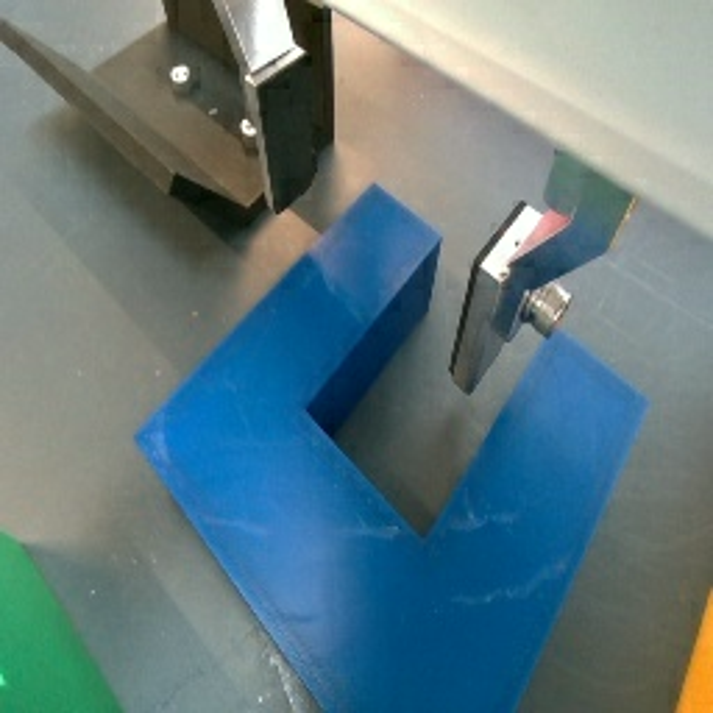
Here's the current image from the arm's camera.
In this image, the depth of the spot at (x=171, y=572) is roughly 129 millimetres.
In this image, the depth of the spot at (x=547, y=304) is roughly 117 millimetres.
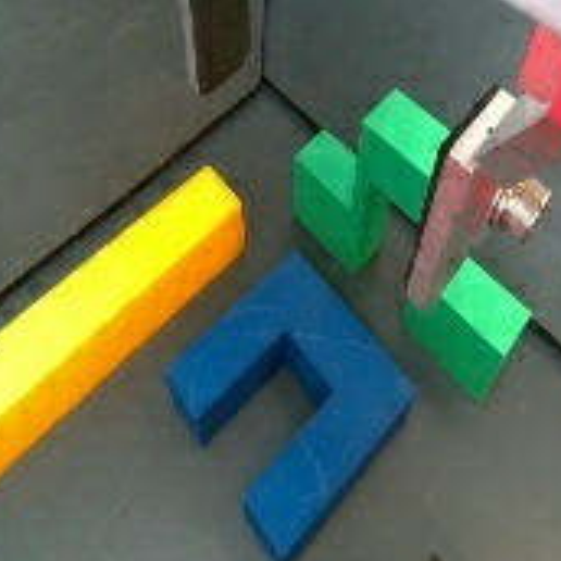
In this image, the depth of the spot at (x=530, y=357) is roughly 324 millimetres.
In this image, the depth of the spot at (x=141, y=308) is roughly 309 millimetres.
